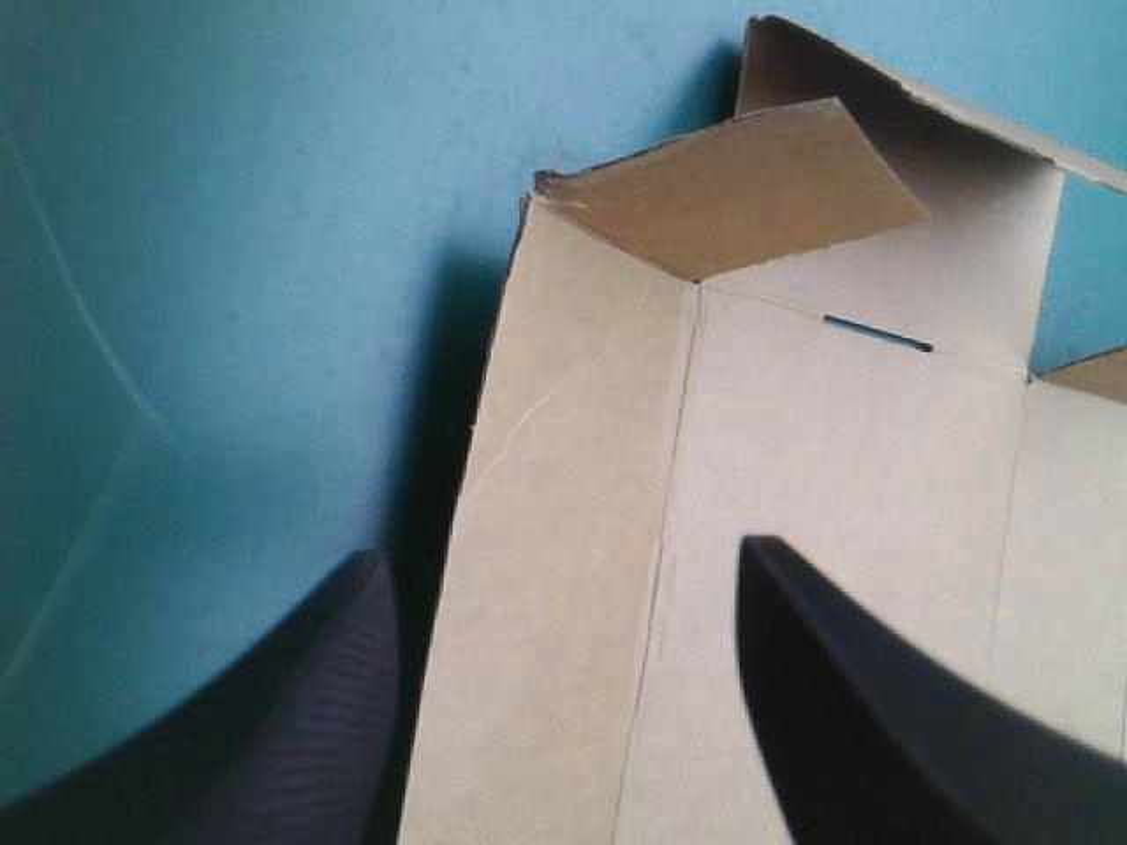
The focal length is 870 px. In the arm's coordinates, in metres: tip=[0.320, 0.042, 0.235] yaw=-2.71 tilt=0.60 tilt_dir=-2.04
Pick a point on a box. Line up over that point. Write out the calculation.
Box: at (830, 456)
Going straight down, the gripper lands at: (303, 485)
Gap right in the picture ≈ 0.214 m
Gap up in the picture ≈ -0.006 m, after correcting for the viewing angle (in raw pixels, the point is above the landing spot)
Picture right, in the arm's axes = (cos(yaw), sin(yaw)) = (cos(-2.71), sin(-2.71)) = (-0.908, -0.418)
Picture up, in the arm's axes = (-sin(yaw), cos(yaw)) = (0.418, -0.908)
Move = gap right · picture right + gap up · picture up = 0.214 · (-0.908, -0.418) + (-0.006) · (0.418, -0.908) = (-0.197, -0.084) m
Target = tip + move = (0.320, 0.042) + (-0.197, -0.084) = (0.123, -0.042) m
Distance to move = √((-0.197)² + (-0.084)²) = 0.214 m
Lined up to begin with (within 0.02 m)? 0.214 ≥ 0.02, so no
